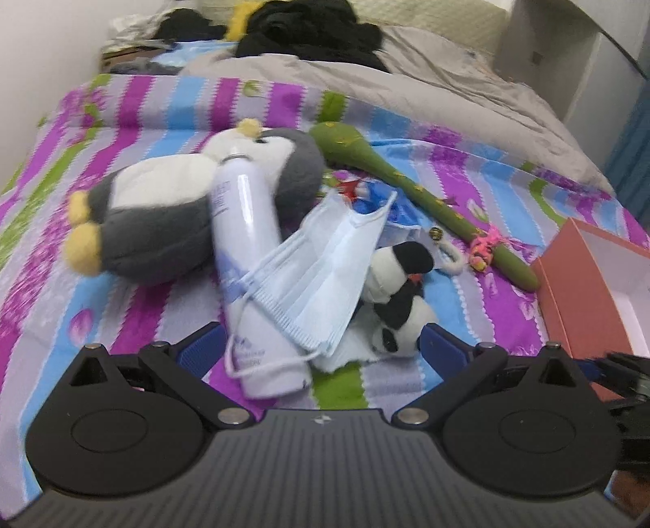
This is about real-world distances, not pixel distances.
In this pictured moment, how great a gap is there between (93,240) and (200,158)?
0.150 meters

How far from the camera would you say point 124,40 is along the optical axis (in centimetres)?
98.9

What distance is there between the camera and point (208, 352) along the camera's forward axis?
0.381 ft

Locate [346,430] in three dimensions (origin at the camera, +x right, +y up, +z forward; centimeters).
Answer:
(0.4, -3.5, 5.4)

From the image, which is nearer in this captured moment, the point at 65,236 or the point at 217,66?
the point at 65,236

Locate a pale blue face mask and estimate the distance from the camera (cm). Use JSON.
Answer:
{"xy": [325, 268], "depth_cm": 27.2}

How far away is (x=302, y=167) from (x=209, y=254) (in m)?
0.141

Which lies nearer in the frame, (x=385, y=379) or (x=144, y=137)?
(x=385, y=379)

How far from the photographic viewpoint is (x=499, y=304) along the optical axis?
350 mm

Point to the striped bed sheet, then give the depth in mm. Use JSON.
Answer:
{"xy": [467, 170], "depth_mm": 538}

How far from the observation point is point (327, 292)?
0.850ft

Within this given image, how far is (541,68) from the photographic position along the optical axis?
1.417 m

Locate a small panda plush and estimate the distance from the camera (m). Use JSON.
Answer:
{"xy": [398, 297], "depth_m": 0.268}

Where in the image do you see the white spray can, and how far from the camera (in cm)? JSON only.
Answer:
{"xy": [247, 230], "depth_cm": 25.0}

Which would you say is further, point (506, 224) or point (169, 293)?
point (506, 224)

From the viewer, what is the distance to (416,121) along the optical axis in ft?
1.773

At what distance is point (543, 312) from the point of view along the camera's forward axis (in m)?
0.343

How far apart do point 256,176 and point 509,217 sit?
44.5cm

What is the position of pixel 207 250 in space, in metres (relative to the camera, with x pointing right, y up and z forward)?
(-0.112, 0.005, 0.276)

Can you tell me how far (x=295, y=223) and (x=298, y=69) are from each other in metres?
0.370

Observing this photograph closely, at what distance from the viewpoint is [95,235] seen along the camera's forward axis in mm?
209
